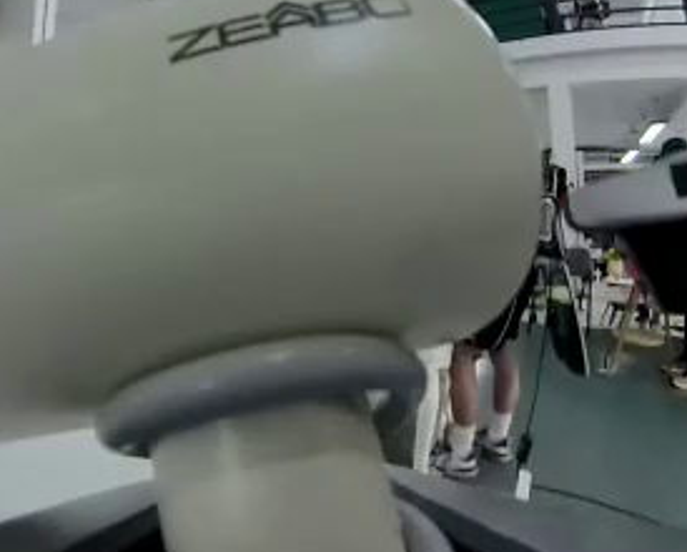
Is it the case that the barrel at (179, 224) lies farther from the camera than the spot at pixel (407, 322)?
Nope.
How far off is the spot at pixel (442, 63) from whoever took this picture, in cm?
6.0 cm.
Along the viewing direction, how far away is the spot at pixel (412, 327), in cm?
7.5 cm.
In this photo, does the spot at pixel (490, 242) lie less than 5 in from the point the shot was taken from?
Yep.
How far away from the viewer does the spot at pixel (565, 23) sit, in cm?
332.7 cm.
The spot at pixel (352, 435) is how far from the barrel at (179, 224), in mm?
50 mm.
